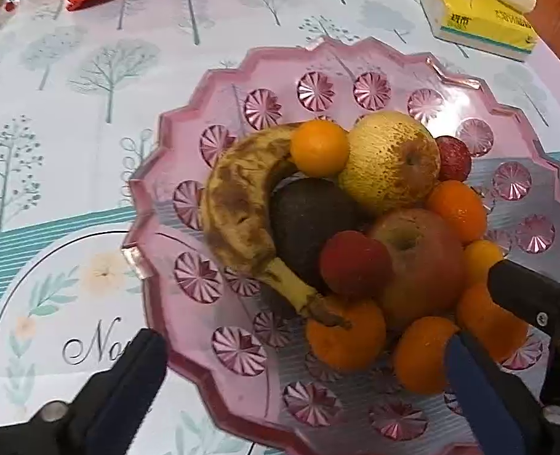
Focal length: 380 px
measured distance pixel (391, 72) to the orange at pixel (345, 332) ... 19.7 cm
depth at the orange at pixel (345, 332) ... 17.1 cm
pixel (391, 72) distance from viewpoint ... 26.0 cm
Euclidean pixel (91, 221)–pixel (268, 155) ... 14.1 cm
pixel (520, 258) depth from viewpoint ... 21.6 cm
